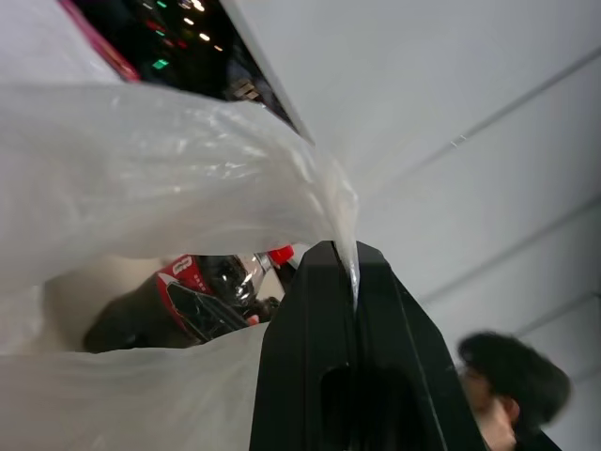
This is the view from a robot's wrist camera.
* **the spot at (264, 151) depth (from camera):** 4 inches
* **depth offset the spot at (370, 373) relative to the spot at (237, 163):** -2 inches
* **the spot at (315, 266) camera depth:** 3 inches
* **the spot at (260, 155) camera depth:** 4 inches
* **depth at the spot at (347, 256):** 3 inches
